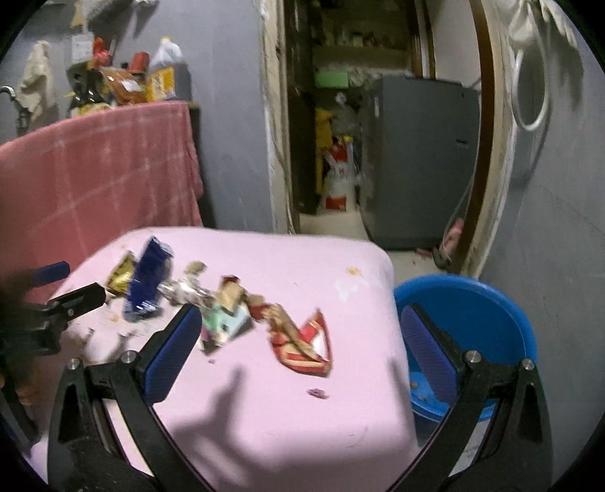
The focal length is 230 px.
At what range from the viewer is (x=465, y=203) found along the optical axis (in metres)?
0.902

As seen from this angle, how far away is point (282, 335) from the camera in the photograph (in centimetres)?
14.6

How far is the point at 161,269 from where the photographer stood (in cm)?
24.0

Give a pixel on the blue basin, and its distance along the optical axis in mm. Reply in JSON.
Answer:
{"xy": [473, 322], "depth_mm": 321}

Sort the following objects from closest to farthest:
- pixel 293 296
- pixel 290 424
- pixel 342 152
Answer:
pixel 290 424
pixel 293 296
pixel 342 152

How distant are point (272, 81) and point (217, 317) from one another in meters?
0.607

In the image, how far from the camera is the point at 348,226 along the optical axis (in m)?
1.409

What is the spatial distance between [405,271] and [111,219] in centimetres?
110.8

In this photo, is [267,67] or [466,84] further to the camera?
[466,84]

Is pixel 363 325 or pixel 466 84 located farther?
pixel 466 84

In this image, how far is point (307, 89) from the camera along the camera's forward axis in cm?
120.5

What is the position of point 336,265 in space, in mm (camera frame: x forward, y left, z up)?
(249, -41, -27)

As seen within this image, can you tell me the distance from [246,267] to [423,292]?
0.980 feet

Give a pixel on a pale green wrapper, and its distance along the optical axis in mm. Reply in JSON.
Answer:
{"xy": [223, 326], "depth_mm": 180}

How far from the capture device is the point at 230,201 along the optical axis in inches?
28.43

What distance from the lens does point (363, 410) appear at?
112 mm

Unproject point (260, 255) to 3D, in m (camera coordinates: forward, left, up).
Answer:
(0.281, 0.046, -0.018)

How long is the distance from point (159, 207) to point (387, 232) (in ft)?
3.222

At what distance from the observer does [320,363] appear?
13.3 centimetres
